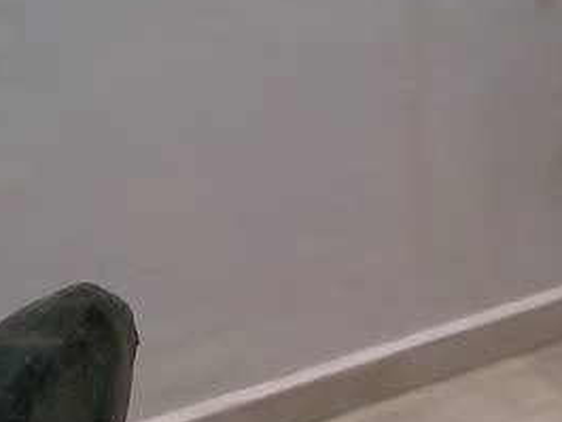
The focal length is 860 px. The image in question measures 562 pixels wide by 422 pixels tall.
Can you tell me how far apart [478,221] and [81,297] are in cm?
84.5

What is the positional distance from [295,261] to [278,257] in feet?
0.066

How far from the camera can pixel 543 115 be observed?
86.1 centimetres

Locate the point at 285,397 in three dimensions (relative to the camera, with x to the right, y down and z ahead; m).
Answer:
(0.004, 0.209, 0.943)

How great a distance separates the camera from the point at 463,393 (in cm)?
100.6

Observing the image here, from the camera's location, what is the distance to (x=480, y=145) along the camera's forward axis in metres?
0.855

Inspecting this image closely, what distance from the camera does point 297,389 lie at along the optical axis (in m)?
0.941

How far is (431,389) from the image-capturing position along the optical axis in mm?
1013

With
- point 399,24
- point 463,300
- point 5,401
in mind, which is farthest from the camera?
point 463,300

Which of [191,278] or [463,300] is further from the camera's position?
[463,300]

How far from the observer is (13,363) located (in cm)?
7.5

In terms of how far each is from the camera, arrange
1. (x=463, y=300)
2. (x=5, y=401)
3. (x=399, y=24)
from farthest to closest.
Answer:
(x=463, y=300), (x=399, y=24), (x=5, y=401)

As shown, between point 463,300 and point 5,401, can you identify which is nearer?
point 5,401

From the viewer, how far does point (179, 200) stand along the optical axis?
779 mm

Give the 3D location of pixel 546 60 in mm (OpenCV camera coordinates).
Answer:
(258, -146, 831)

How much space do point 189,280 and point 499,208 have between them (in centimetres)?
33.9

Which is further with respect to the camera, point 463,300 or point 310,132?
point 463,300

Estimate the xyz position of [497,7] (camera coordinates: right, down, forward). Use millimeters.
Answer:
(199, -187, 791)

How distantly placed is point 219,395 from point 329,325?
0.142 metres

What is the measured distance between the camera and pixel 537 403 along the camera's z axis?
0.983m

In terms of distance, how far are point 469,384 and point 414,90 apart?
400 mm

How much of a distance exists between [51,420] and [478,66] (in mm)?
781

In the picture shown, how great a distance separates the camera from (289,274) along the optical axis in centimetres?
85.8
